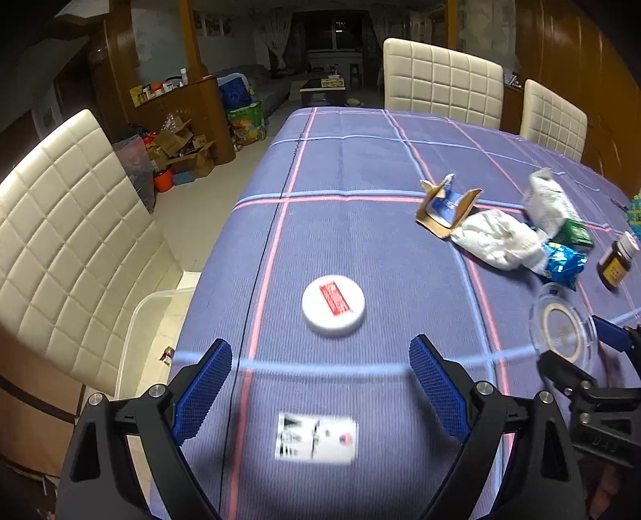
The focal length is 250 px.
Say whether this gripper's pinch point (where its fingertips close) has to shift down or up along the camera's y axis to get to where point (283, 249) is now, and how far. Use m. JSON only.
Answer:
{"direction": "up", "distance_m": 0.052}

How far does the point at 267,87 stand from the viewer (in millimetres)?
3284

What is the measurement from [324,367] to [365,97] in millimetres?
4594

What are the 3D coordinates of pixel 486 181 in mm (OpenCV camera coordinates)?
(222, -122, 259)

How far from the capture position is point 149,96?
4.778ft

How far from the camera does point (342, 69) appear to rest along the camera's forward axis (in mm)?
4208

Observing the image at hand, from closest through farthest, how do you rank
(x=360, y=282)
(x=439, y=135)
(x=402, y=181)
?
(x=360, y=282), (x=402, y=181), (x=439, y=135)

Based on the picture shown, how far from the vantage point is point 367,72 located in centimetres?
413.8

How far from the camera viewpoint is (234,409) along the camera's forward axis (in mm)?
120

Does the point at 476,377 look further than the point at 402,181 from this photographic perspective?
No

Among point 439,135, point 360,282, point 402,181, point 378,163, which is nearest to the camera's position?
point 360,282

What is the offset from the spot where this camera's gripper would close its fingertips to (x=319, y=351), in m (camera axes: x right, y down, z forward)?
(0.000, 0.013, 0.011)

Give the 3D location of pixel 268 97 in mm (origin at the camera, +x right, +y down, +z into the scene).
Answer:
(-724, -2410, 2725)

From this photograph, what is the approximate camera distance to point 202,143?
5.872 feet

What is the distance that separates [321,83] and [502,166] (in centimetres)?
320.1

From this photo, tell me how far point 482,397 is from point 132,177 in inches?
88.74

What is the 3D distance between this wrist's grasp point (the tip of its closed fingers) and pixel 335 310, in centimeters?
2.1

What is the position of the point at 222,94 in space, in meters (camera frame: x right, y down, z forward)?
(-1.008, -1.825, 1.895)

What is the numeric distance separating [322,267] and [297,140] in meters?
0.26

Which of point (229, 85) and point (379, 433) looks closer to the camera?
point (379, 433)

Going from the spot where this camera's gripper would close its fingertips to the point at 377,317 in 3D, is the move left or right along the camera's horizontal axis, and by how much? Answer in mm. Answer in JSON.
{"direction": "right", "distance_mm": 37}

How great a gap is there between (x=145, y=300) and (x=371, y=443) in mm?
419

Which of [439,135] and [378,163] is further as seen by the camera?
[439,135]

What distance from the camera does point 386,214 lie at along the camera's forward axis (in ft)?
0.71

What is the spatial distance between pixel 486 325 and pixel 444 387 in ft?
0.32

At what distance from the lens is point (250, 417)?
0.383 ft

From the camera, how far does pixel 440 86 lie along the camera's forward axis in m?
0.49
